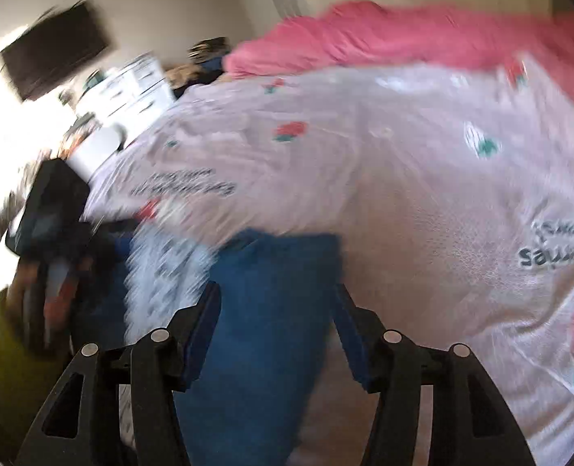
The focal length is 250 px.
The pants near (261, 324) appears at a camera distance of 0.165m.
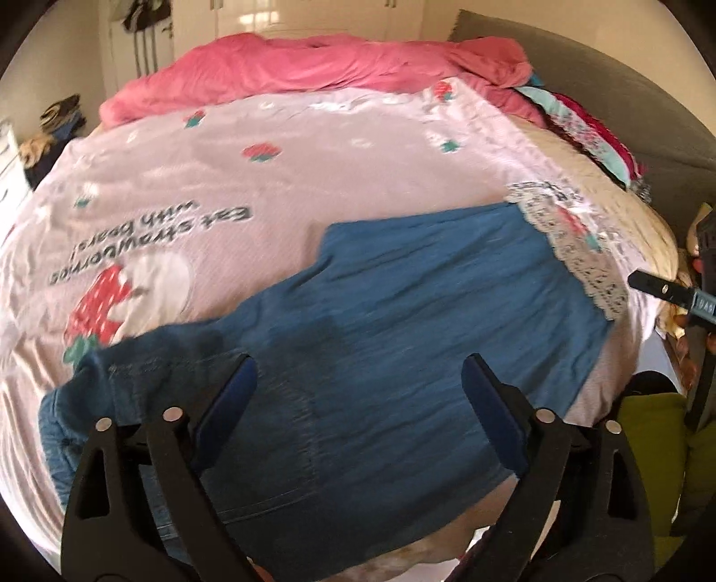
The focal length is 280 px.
The crumpled pink duvet near (313, 67) appears at a camera distance of 0.581m.
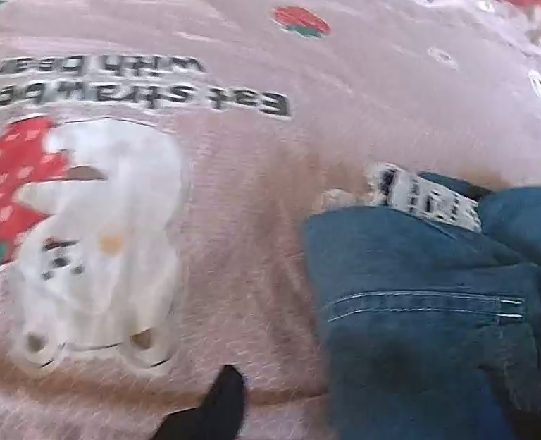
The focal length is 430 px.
The blue denim pants near (461, 383) appears at a camera distance of 0.128m.
